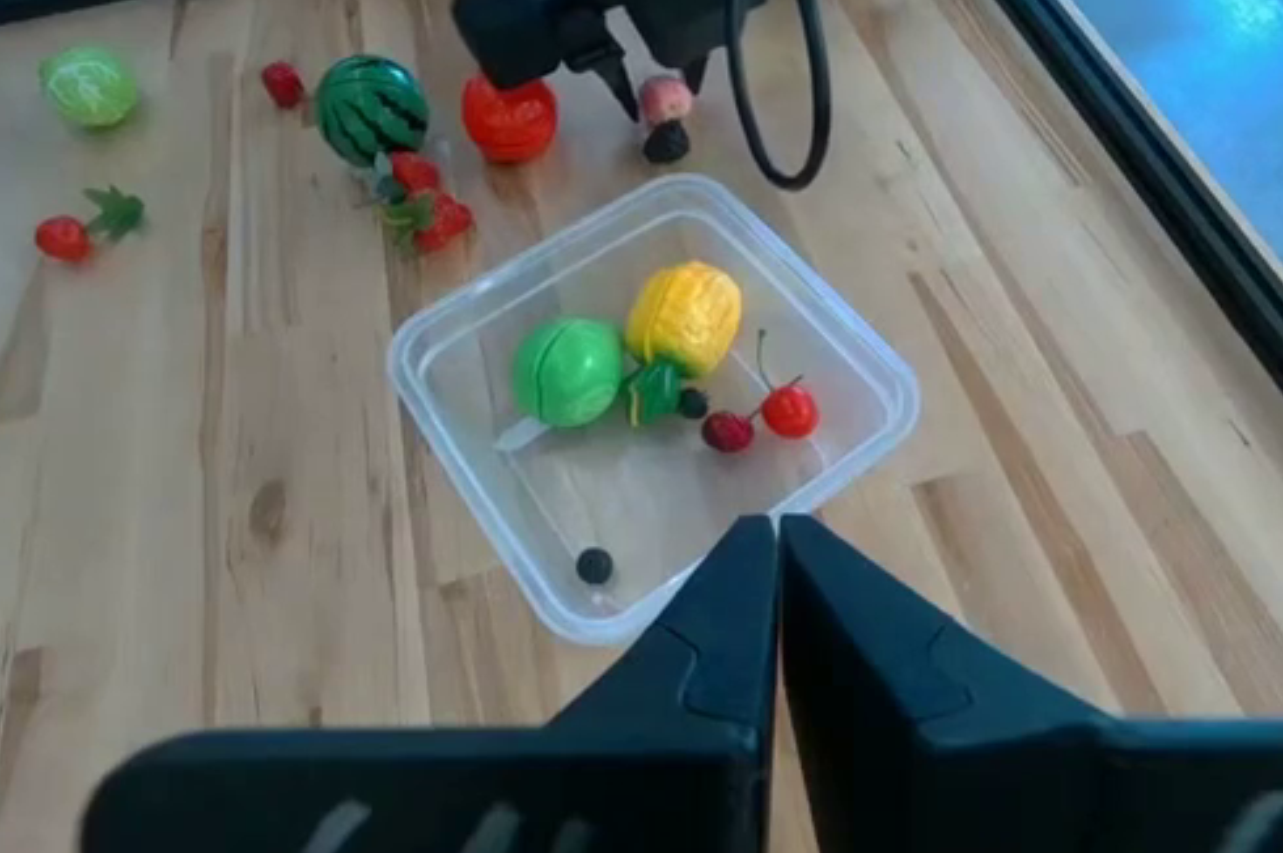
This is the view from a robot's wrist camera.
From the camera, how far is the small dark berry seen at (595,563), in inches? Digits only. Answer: 14.4
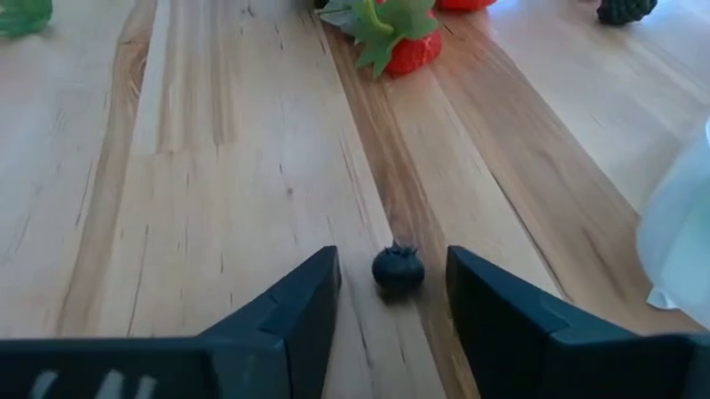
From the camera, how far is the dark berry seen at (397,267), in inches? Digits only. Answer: 4.0
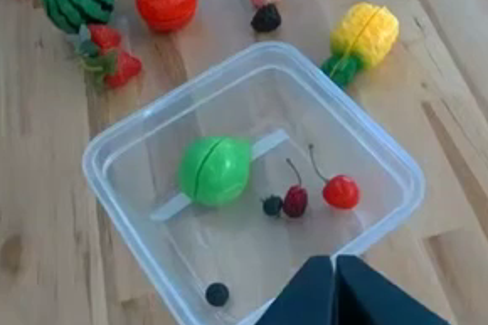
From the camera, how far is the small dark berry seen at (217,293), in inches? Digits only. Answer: 14.4
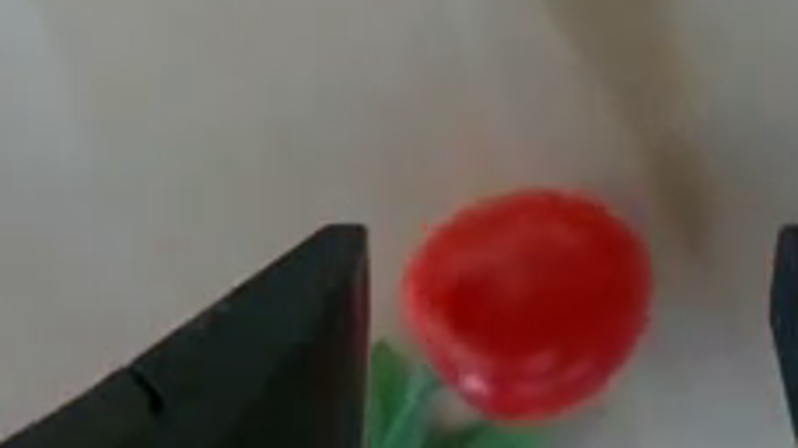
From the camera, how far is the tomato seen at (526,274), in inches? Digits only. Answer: 4.6
